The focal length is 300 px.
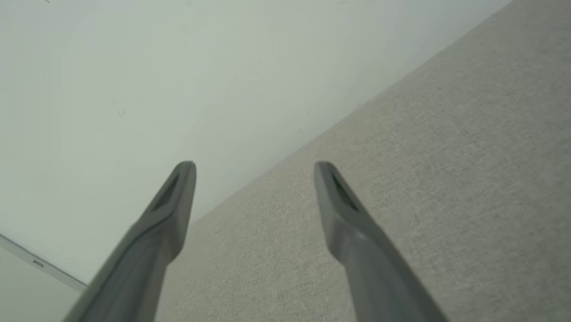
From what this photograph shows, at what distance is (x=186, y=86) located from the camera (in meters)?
0.619

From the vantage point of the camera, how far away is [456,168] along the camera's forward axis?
25.4cm

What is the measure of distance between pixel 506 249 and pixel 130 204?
33.12 inches

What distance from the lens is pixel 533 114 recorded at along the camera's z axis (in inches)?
9.54

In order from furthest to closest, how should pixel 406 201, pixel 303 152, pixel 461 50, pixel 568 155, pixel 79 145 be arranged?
pixel 79 145, pixel 303 152, pixel 461 50, pixel 406 201, pixel 568 155

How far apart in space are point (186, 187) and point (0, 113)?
0.884 m

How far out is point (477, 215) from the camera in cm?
21.7

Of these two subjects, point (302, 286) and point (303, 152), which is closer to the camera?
point (302, 286)

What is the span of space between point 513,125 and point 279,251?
0.235m

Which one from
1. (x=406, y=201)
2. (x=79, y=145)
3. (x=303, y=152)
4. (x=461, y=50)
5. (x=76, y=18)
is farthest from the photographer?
(x=79, y=145)

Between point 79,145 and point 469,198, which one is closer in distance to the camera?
point 469,198

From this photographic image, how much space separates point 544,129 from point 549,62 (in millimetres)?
81

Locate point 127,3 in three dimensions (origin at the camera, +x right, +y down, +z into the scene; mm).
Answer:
(-300, -302, 527)

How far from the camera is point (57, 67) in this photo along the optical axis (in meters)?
0.592

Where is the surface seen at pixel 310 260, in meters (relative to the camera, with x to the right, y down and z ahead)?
(0.023, 0.093, 0.286)

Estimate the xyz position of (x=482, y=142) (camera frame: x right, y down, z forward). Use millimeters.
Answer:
(158, -15, 254)

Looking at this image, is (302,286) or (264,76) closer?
(302,286)

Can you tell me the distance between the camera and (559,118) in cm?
22.6

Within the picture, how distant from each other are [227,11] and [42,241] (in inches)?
38.15

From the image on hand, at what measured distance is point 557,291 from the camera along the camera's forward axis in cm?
16.5

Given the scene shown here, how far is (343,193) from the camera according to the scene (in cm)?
9.3

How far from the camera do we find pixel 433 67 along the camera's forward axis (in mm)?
389

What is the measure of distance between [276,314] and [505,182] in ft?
0.680
